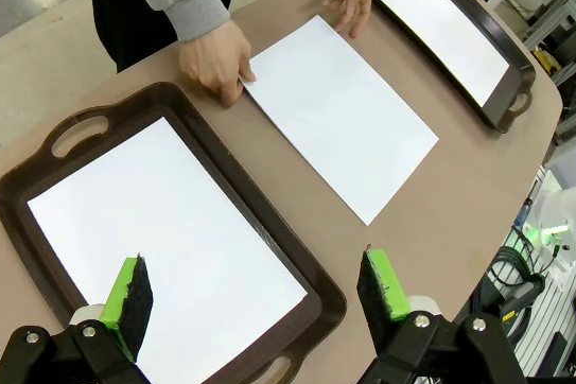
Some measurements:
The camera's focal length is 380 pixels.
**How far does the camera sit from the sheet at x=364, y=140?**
0.558 m.

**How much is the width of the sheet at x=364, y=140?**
0.294 m.

